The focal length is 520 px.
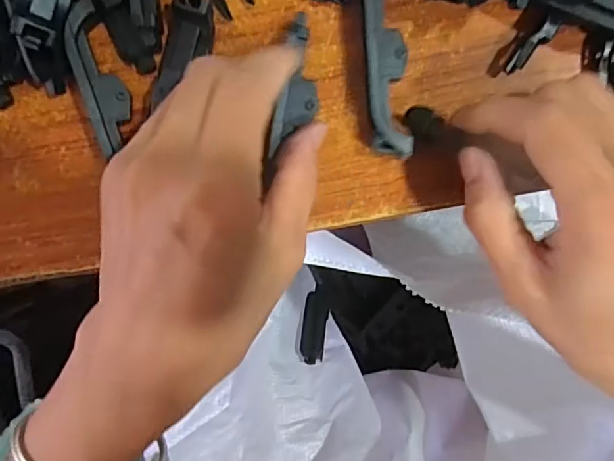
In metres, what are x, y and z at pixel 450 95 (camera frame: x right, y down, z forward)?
(0.061, -0.058, 0.217)

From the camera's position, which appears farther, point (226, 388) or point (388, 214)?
point (226, 388)

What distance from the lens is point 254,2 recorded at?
0.720 feet

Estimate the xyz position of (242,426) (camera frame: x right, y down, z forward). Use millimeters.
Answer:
(-43, 134, 370)

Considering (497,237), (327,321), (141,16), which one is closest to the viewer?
(497,237)

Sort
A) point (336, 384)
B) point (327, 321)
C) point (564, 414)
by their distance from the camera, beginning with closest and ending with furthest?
1. point (564, 414)
2. point (336, 384)
3. point (327, 321)

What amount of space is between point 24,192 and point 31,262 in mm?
31

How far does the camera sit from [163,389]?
7.13 inches

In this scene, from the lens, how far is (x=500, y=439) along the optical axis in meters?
0.312

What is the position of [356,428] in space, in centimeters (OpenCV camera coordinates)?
(3.3, 13.0, 34.9)

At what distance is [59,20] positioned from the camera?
0.208 m

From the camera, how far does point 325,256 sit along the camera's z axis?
315 mm

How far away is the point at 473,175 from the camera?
0.187 m

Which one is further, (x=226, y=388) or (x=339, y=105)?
(x=226, y=388)

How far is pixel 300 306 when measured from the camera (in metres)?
0.421

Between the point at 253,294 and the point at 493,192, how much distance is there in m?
0.090

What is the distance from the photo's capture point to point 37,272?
245 mm

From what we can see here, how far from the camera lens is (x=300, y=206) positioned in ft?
0.627

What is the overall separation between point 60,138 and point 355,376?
10.10 inches

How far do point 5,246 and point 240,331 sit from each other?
13.2 cm

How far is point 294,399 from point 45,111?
237mm

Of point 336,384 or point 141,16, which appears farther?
point 336,384

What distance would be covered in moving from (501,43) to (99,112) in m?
0.168
